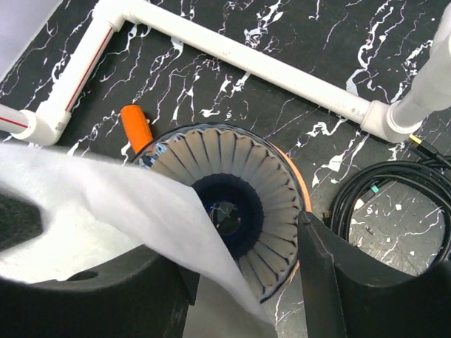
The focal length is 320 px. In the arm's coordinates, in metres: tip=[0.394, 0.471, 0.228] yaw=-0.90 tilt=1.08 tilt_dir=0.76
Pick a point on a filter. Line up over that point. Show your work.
Filter: pixel (245, 180)
Going straight down, the gripper lands at: (268, 225)
Offset right in the picture ≈ -0.015 m
Offset up in the picture ≈ 0.030 m
Picture right, in the arm's axes = (cos(yaw), sin(yaw)) = (cos(-0.90), sin(-0.90)) = (0.622, -0.783)
Picture up, in the arm's axes = (-sin(yaw), cos(yaw)) = (0.783, 0.622)
Move = offset right × picture right + offset up × picture up = -0.015 × (0.622, -0.783) + 0.030 × (0.783, 0.622) = (0.014, 0.030) m
New position = tip + move = (0.394, 0.471) + (0.014, 0.030) = (0.408, 0.501) m
Distance to move = √(0.014² + 0.030²) = 0.033 m
Lined up before moving (within 0.02 m)? 0.033 ≥ 0.02, so no
